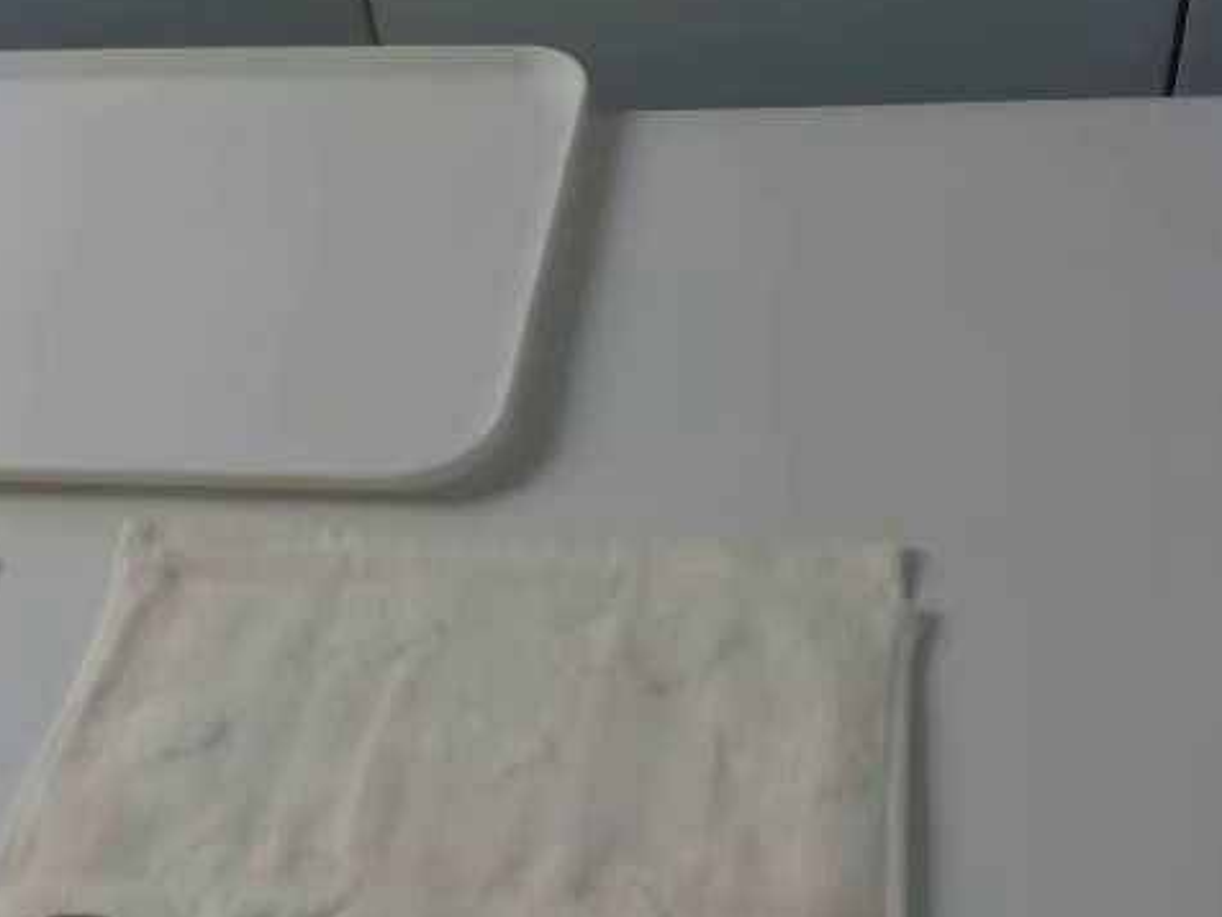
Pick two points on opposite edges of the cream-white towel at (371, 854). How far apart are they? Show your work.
Real span: about 24.3 cm
Opposite edges: (4, 845), (905, 869)
Span in pixels = sqrt((905 - 4)^2 + (869 - 845)^2) = 901 px
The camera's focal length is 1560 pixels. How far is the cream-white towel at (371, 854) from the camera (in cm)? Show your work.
Distance = focal length * real span / span in pixels = 1560 * 24.3 / 901 = 42.1 cm
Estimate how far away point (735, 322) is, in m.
0.542
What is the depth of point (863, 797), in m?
0.418
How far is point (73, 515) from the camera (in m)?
0.505
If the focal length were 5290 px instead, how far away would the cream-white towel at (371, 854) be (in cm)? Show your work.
Distance = focal length * real span / span in pixels = 5290 * 24.3 / 901 = 142.7 cm
